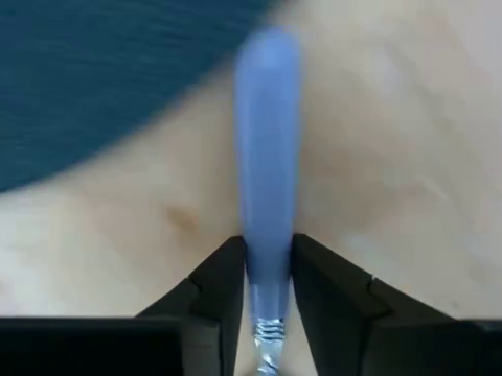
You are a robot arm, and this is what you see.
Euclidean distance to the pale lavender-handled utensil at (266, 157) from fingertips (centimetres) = 3
